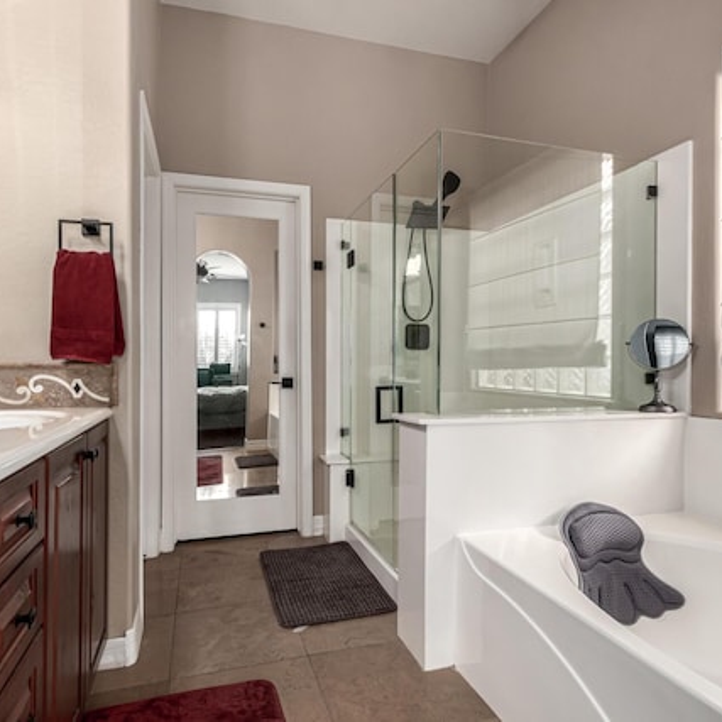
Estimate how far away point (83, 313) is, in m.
1.633
